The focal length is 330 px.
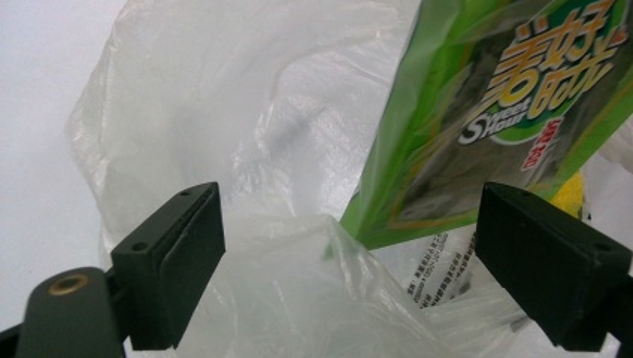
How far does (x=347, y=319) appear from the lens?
0.16 metres

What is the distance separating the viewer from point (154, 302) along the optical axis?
0.07 metres

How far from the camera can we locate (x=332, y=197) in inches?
7.49

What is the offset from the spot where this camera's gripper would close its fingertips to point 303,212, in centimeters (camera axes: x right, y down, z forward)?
(-1.7, 1.1, 7.1)

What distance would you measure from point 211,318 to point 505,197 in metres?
0.14

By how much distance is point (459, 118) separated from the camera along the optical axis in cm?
9.1

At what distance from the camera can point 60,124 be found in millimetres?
183

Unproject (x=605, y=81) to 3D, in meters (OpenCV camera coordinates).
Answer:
(0.095, -0.032, 0.105)

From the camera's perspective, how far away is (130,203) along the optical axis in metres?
0.17

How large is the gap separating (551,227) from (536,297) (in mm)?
17

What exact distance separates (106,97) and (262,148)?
3.86 inches

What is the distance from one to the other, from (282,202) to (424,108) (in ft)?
0.38

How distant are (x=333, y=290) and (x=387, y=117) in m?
0.11

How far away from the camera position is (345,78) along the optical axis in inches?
8.85

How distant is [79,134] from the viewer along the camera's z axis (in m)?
0.18

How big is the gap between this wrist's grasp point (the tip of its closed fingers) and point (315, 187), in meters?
0.08

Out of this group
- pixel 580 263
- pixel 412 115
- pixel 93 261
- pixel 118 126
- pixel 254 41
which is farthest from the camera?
pixel 254 41

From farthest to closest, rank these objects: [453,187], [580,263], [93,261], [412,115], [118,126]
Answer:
[118,126], [93,261], [453,187], [412,115], [580,263]

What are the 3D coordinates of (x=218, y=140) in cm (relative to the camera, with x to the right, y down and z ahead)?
(-5.9, -2.3, 19.4)

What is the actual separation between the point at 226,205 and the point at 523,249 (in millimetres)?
144

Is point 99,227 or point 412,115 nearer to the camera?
point 412,115

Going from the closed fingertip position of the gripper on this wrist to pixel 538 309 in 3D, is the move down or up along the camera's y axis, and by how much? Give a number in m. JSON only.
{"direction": "down", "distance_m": 0.022}

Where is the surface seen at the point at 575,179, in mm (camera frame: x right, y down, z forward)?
(128, 0, 158)

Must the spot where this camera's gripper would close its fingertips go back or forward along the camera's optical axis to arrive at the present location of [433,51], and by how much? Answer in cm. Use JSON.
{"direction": "back", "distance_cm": 4.0}

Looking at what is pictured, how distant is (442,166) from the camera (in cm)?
10.2

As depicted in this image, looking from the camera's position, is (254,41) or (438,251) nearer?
(438,251)

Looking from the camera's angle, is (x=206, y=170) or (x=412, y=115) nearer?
(x=412, y=115)
